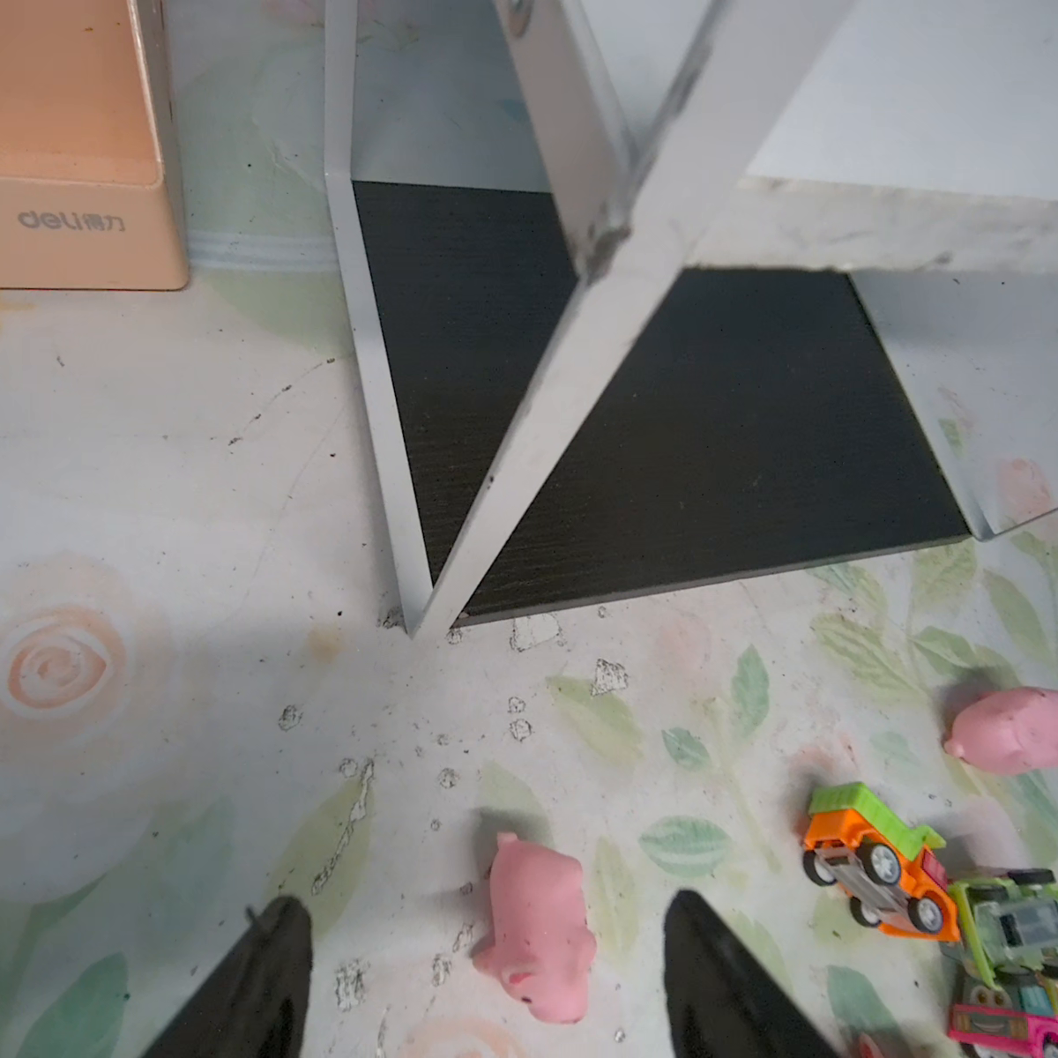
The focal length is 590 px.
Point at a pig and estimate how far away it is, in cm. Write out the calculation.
Pixel: (542, 953)
Opposite edges: (493, 921), (596, 940)
Apparent span = √((596 − 493)² + (940 − 921)²) = 105 px
Physical span ≈ 3.1 cm
Distance = focal length × physical span ÷ apparent span = 590 × 3.1 ÷ 105 = 17.4 cm
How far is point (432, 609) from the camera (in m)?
0.17
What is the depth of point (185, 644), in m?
0.20
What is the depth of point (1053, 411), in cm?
35.6
